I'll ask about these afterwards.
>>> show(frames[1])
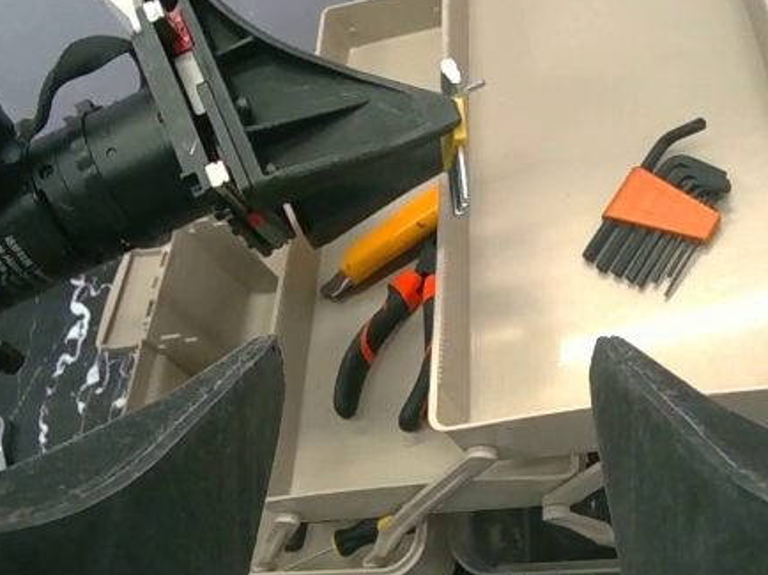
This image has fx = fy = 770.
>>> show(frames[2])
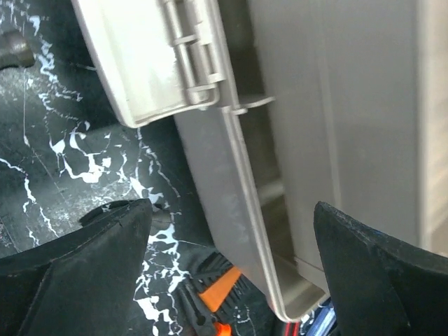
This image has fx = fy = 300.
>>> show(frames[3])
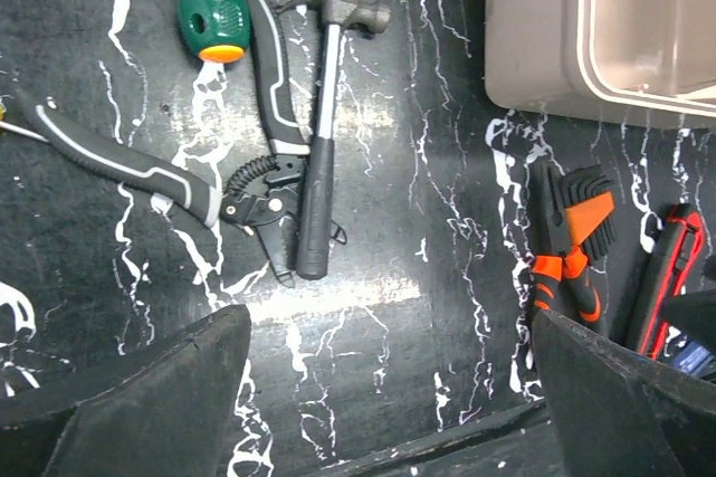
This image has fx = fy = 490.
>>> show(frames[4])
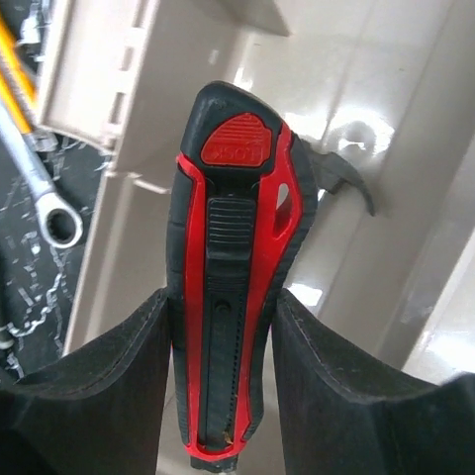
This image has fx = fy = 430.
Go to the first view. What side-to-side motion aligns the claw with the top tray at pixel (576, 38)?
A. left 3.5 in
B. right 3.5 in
B
